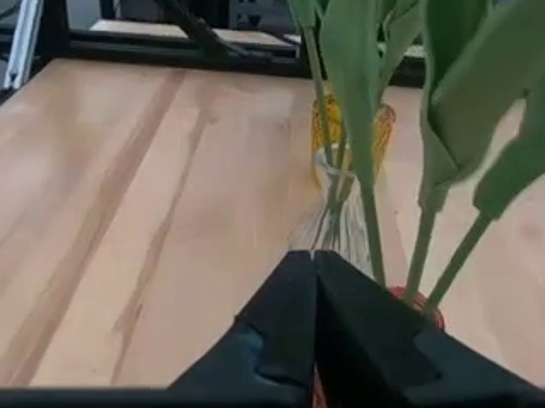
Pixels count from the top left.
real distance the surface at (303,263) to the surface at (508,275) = 37.2 centimetres.
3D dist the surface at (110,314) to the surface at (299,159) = 25.7 centimetres.
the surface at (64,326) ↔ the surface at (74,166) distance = 20.3 centimetres.
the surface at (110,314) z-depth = 36.3 centimetres.
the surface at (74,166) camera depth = 51.2 centimetres.
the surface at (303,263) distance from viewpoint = 9.9 centimetres.
